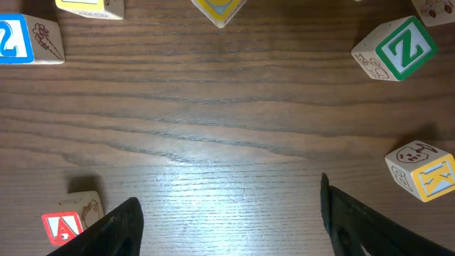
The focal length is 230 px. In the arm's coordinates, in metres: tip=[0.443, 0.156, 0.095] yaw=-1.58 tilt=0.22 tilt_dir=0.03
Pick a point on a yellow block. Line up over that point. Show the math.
Yellow block: at (434, 177)
Going straight down, the gripper lands at: (226, 143)
Gap right in the picture ≈ 0.153 m
Gap up in the picture ≈ -0.017 m
Picture right, in the arm's axes = (cos(yaw), sin(yaw)) = (cos(-1.58), sin(-1.58)) = (-0.009, -1.000)
Picture up, in the arm's axes = (-sin(yaw), cos(yaw)) = (1.000, -0.009)
Move = gap right · picture right + gap up · picture up = 0.153 · (-0.009, -1.000) + (-0.017) · (1.000, -0.009) = (-0.018, -0.153) m
Goal = tip + move = (0.443, 0.156) + (-0.018, -0.153) = (0.425, 0.003) m
Length of the move = √((-0.018)² + (-0.153)²) = 0.154 m
Lined up already (within 0.02 m)? 0.154 ≥ 0.02, so no
